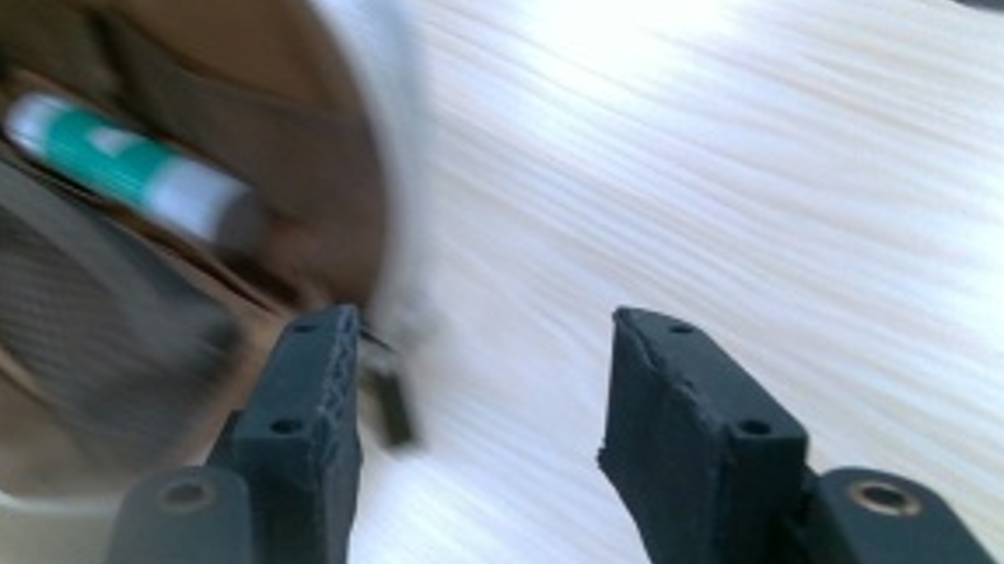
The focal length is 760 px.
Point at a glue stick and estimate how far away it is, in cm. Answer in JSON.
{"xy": [180, 190], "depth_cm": 21.9}
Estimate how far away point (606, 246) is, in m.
0.241
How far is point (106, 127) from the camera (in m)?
0.241
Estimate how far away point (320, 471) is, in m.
0.074
